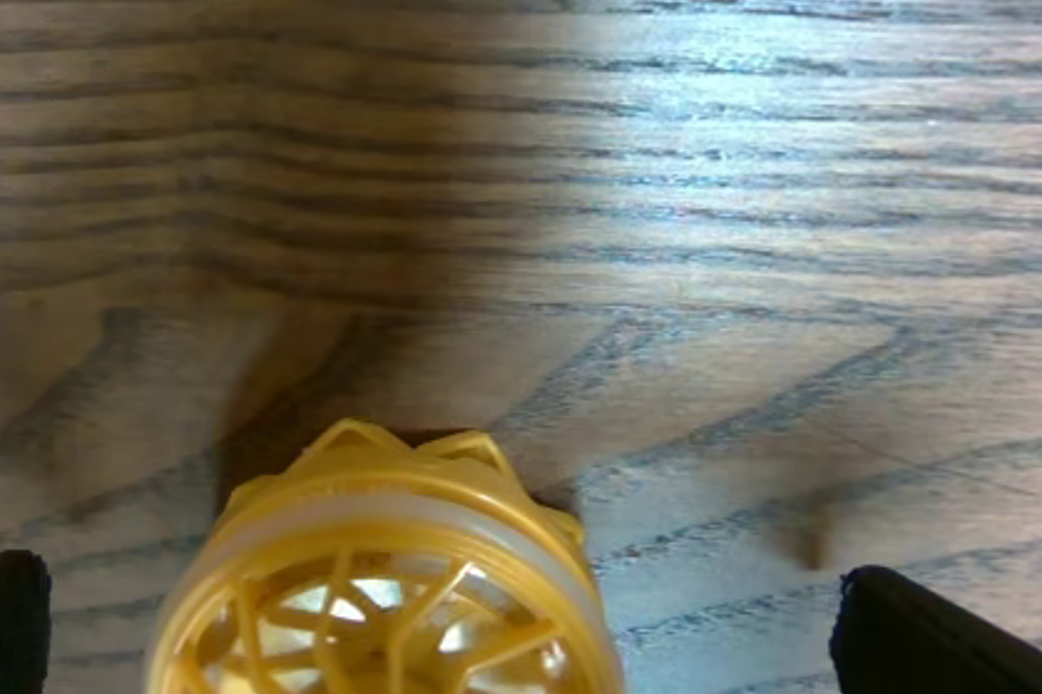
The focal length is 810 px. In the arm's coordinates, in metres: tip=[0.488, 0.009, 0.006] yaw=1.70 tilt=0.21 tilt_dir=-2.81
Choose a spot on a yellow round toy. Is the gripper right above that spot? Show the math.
Yellow round toy: at (381, 620)
Spot straight below the gripper: (439, 594)
Error right in the picture ≈ -0.005 m
Error up in the picture ≈ 0.006 m (measured parallel to the ground, though from here the point appears below the landing spot)
Picture right, in the arm's axes = (cos(yaw), sin(yaw)) = (cos(1.70), sin(1.70)) = (-0.129, 0.992)
Picture up, in the arm's axes = (-sin(yaw), cos(yaw)) = (-0.992, -0.129)
Move = error right * picture right + error up * picture up = -0.005 * (-0.129, 0.992) + 0.006 * (-0.992, -0.129) = (-0.005, -0.006) m
Goal = tip + move = (0.488, 0.009) + (-0.005, -0.006) = (0.483, 0.003) m
Length of the move = sqrt((-0.005)^2 + (-0.006)^2) = 0.008 m
Lined up (within 0.02 m)? 0.008 < 0.02, so yes
